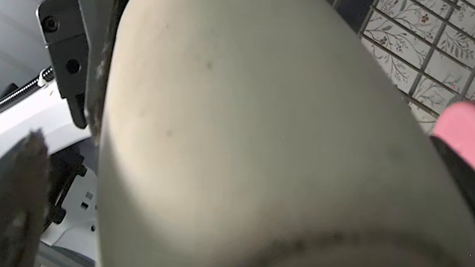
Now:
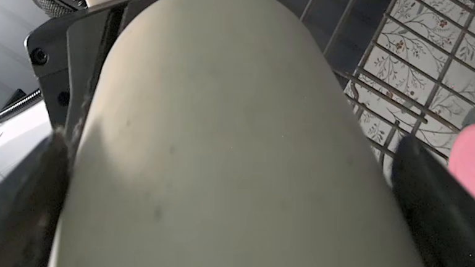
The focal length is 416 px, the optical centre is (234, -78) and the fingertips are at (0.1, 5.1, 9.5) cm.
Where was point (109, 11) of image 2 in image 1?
out of view
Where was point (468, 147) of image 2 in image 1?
[451, 123]
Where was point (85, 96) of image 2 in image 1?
[105, 44]
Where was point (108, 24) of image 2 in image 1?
out of view
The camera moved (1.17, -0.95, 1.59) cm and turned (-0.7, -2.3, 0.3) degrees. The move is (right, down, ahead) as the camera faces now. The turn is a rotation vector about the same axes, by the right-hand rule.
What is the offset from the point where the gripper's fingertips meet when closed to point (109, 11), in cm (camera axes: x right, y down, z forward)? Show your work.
In image 1: out of view, so can't triangulate
Depth by eye ≈ 17.8 cm
Right of the camera ≈ -5.4 cm
Down from the camera ≈ 3.5 cm
Offset = (right, down, depth) − fingertips = (-5.4, 3.5, 17.8) − (0.1, 5.1, 9.5) = (-5.5, -1.6, 8.3) cm
Is that point where the fingertips would close? no
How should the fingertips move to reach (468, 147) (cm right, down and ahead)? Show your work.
In image 1: (451, 123)
Lens distortion: small
Corrected for the turn = (451, 123) rotated by (0.7, 2.3, -0.3) degrees = (472, 120)
Disparity in y = 120 − 147 = -27 px
Pixels from centre = 120 − (-78) = 198 px
Depth = (focal length × move down − pixels from centre × move ahead) ÷ disparity = (416 × (-0.95) − 198 × 1.59) ÷ (-27) = (-395.2 − 314.82) ÷ (-27) = -710.02 ÷ (-27) = 26.3 cm
Right of the camera ≈ 14.9 cm
Down from the camera ≈ 13.3 cm
Offset = (right, down, depth) − fingertips = (14.9, 13.3, 26.3) − (0.1, 5.1, 9.5) = (14.8, 8.2, 16.8) cm
Is that point where the fingertips would close? no
